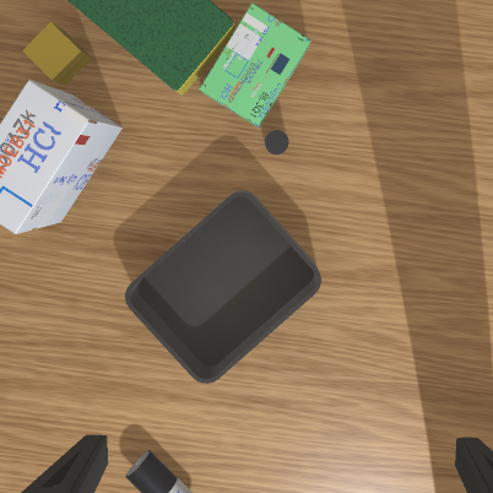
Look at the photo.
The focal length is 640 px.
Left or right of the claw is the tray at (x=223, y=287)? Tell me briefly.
Should be left.
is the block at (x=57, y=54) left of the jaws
Yes.
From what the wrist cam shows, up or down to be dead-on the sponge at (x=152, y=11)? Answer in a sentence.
Head up to aim at the sponge at (x=152, y=11).
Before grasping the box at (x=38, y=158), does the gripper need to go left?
Yes.
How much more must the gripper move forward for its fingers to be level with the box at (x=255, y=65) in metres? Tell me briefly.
Around 0.315 m forward.
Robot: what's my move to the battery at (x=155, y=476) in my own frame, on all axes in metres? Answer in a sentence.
Travel 0.098 m left, 0.193 m down and 0.283 m forward.
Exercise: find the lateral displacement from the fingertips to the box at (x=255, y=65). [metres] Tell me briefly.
About 0.020 m left, I think.
